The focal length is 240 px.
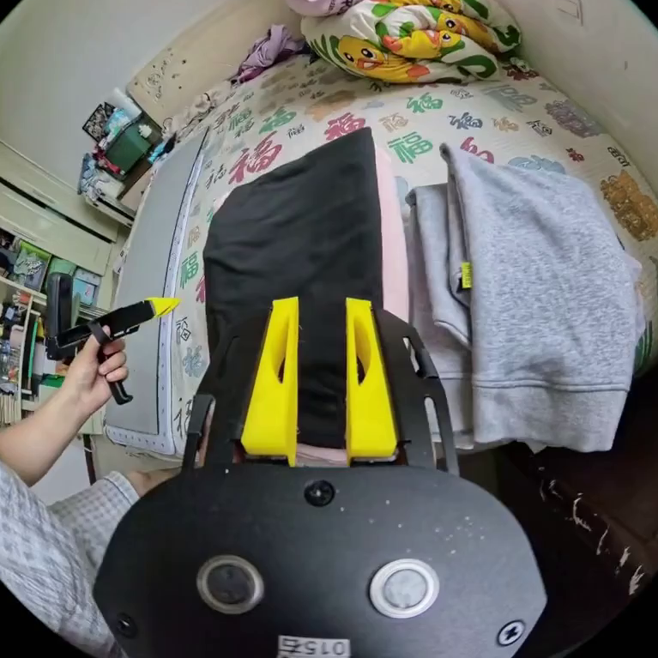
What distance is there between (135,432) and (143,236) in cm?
89.9

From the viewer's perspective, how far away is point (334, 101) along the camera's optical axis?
0.609 meters

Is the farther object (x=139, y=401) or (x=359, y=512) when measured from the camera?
(x=139, y=401)

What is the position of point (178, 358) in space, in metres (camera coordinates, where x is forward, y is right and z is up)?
(0.619, -0.429, -0.089)

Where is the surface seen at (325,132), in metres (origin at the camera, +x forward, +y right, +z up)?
(0.573, -0.009, 0.576)

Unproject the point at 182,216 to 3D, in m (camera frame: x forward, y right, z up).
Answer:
(0.785, -0.577, 0.430)

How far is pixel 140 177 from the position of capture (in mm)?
1404

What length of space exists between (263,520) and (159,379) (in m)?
0.789

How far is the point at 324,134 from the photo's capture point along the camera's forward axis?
0.572m

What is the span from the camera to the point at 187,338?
0.607m

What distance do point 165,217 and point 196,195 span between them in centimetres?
21.5

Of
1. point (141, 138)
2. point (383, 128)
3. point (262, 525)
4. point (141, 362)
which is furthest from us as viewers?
point (141, 138)

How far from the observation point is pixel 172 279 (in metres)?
0.698

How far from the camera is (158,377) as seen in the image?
0.639 meters

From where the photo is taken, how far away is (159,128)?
4.508 feet

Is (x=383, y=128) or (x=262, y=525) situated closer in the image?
(x=262, y=525)

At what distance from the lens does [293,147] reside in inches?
24.04

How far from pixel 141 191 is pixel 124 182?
0.379 meters

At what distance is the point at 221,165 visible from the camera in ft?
2.556

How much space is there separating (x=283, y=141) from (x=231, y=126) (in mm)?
563

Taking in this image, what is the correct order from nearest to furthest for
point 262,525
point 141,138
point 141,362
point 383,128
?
point 262,525, point 383,128, point 141,362, point 141,138

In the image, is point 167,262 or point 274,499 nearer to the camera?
point 274,499

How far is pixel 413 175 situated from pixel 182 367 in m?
0.747
